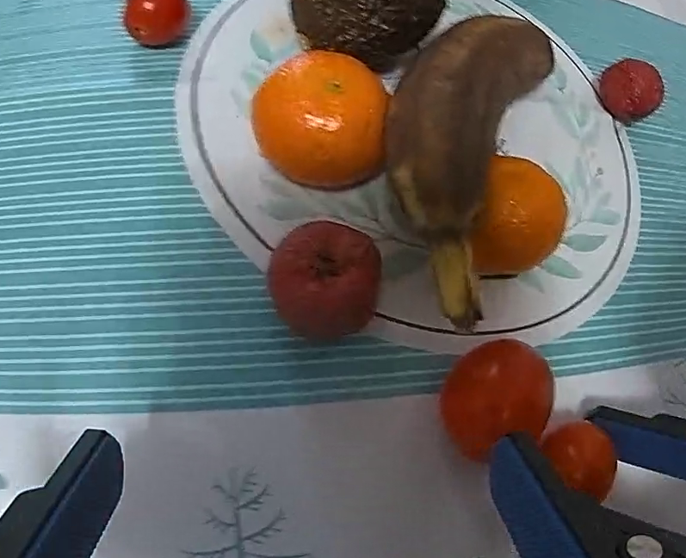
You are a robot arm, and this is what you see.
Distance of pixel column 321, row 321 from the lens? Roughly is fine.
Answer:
I'd estimate 0.14 m.
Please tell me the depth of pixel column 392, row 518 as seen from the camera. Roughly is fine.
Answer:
Estimated at 0.14 m.
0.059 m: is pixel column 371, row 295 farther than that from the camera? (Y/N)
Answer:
Y.
